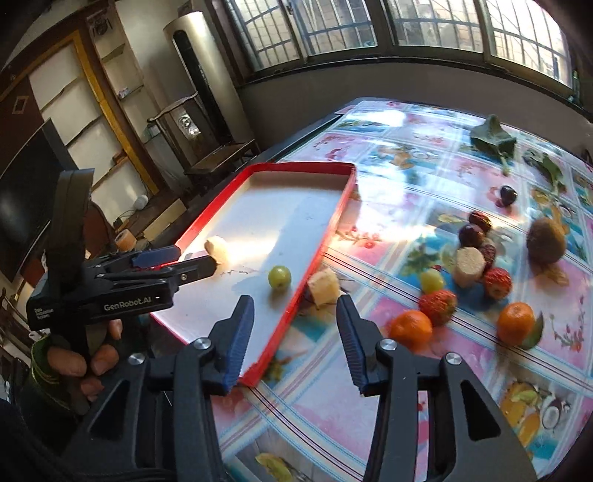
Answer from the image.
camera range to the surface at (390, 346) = 7.2cm
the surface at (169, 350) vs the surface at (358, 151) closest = the surface at (169, 350)
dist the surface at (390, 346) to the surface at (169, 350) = 23.2cm
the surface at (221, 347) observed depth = 7.5cm
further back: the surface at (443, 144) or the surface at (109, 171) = the surface at (109, 171)
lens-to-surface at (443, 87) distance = 75.5cm
